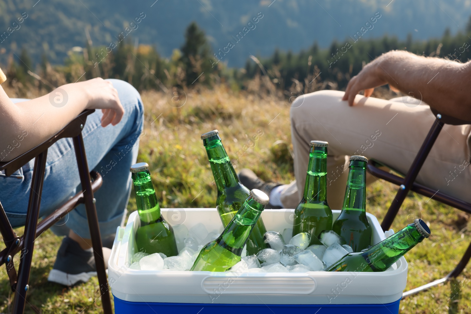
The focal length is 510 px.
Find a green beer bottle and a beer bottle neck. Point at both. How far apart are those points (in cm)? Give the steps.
Green beer bottle: at (230, 189), depth ≈ 82.3 cm
Beer bottle neck: at (393, 247), depth ≈ 68.6 cm
Offset across the image ≈ 23.0 cm
Depth offset = 82.3 - 68.6 = 13.7 cm
Total distance = √(offset across the image² + depth offset²) = √(23.0² + 13.7²) = 26.8 cm
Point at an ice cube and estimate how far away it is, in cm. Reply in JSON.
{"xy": [309, 260], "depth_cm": 73.9}
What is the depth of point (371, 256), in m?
0.708
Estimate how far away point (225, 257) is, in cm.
71.5
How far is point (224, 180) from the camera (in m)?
0.822
